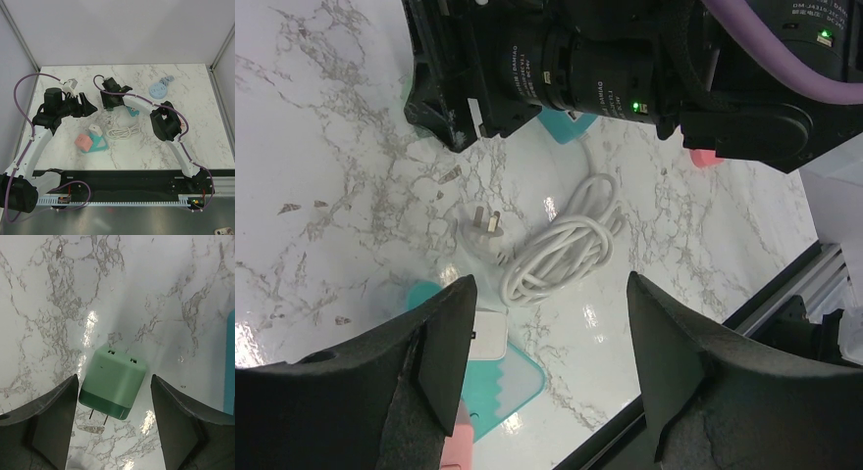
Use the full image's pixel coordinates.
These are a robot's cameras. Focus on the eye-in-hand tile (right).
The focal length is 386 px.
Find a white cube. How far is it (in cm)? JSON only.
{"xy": [489, 338], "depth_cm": 25.2}
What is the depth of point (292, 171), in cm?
28.2
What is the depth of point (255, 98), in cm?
27.4
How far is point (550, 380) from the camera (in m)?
0.381
